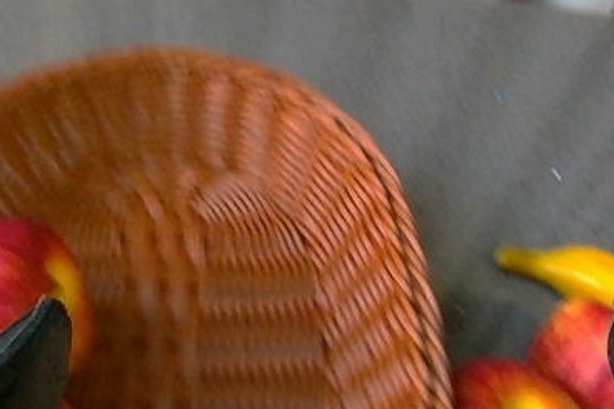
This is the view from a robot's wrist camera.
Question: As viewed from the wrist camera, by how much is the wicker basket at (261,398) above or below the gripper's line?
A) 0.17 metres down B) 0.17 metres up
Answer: A)

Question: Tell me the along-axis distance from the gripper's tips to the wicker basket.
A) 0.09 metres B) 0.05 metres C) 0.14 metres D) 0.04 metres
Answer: C)

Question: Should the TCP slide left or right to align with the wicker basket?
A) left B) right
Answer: A)

